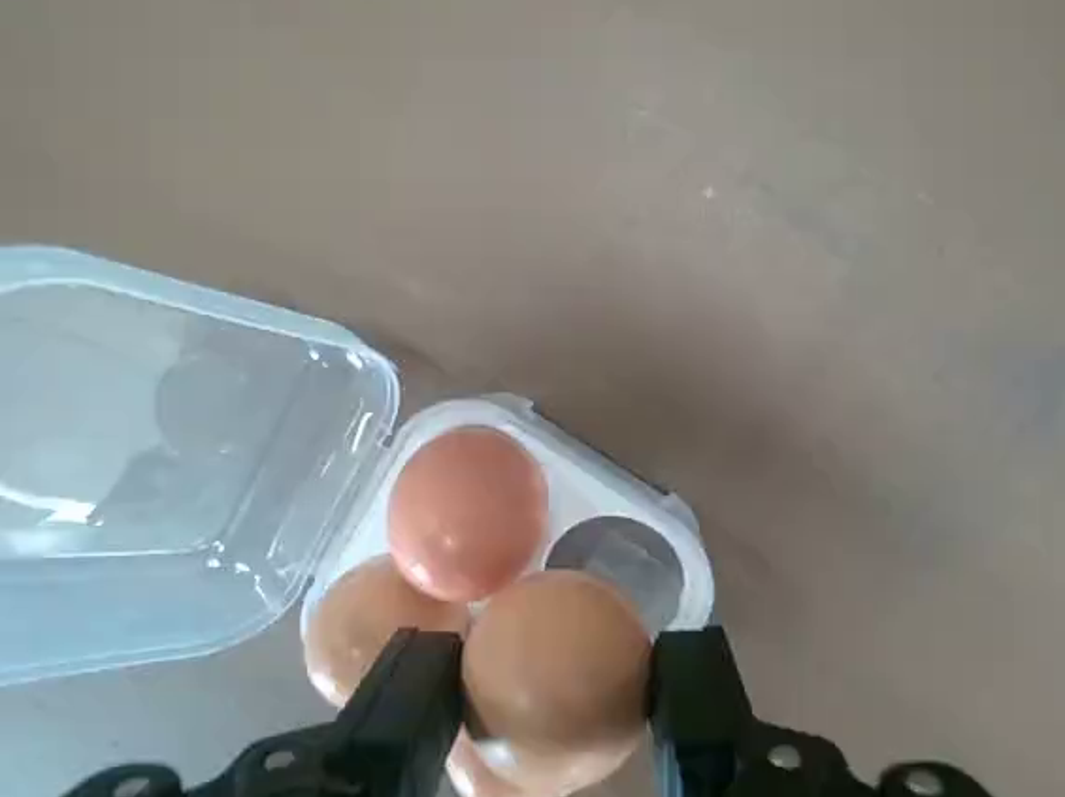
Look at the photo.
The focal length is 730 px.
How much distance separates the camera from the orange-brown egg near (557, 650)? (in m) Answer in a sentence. The orange-brown egg near (557, 650) is at a depth of 0.123m.
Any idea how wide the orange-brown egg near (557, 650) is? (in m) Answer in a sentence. The orange-brown egg near (557, 650) measures 0.031m across.
